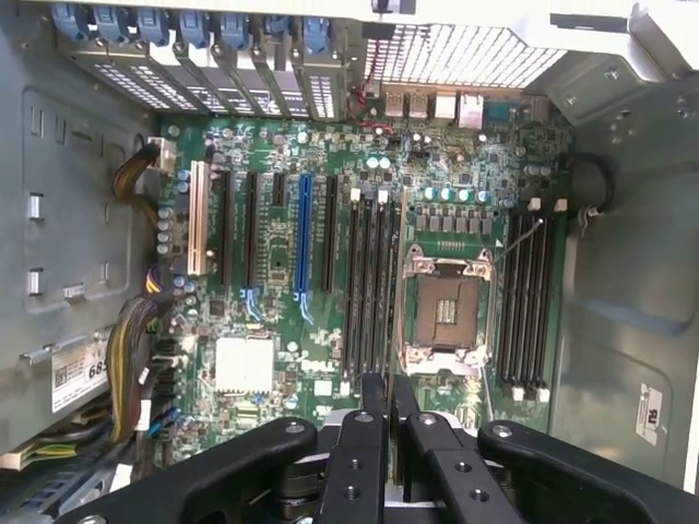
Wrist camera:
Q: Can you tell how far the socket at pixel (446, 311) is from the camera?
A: 34.0 cm
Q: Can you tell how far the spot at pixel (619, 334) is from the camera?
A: 27.2 cm
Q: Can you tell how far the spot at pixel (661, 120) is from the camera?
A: 23.7 cm
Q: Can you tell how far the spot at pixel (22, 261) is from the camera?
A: 20.8 cm
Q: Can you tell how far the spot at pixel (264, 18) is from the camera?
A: 21.3 cm
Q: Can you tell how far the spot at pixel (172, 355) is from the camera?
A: 33.8 cm
